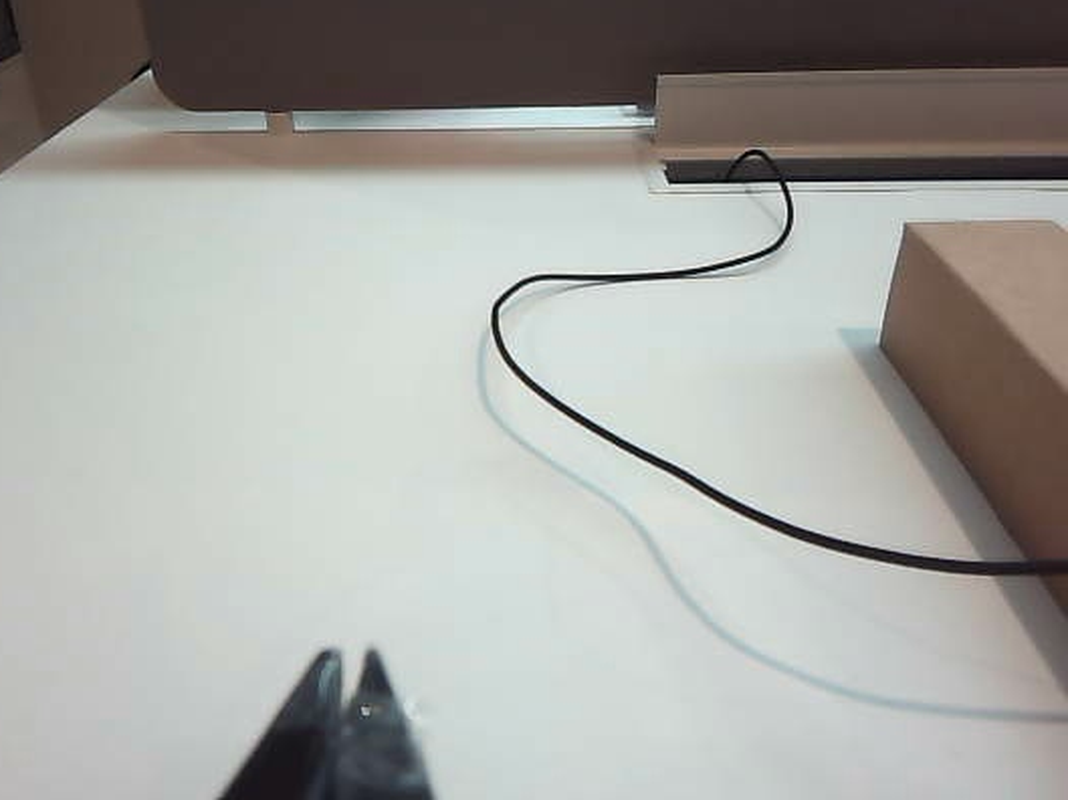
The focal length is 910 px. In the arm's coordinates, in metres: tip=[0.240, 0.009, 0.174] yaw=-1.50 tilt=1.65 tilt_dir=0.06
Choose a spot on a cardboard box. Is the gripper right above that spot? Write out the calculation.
Cardboard box: pixel (988, 358)
Where the gripper would land: below the picture
Offset right in the picture ~ 0.213 m
Offset up in the picture ~ 0.245 m
Picture right, in the arm's axes = (cos(yaw), sin(yaw)) = (cos(-1.50), sin(-1.50)) = (0.071, -0.997)
Picture up, in the arm's axes = (-sin(yaw), cos(yaw)) = (0.997, 0.071)
Move = offset right * picture right + offset up * picture up = 0.213 * (0.071, -0.997) + 0.245 * (0.997, 0.071) = (0.259, -0.195) m
New position = tip + move = (0.240, 0.009) + (0.259, -0.195) = (0.499, -0.186) m
Distance to move = sqrt(0.259**2 + (-0.195)**2) = 0.324 m
Lined up (within 0.02 m)? 0.324 >= 0.02, so no
